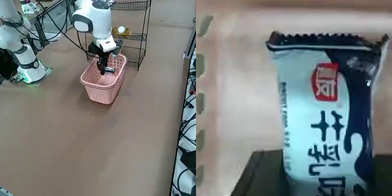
The scene depth at the packet at (325, 136) is 4.9in.
Looking through the camera, the spot at pixel (269, 120) is about 9.4in away.
The spot at pixel (308, 51) has a depth from the camera of 4.6in.
Looking through the camera, the spot at pixel (236, 138) is about 9.7in away.
